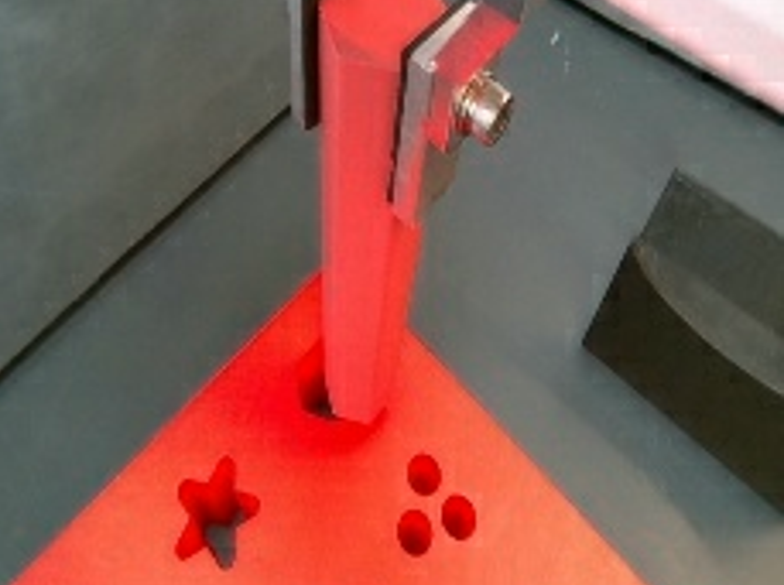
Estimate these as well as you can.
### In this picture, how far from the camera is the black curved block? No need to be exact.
~26 centimeters

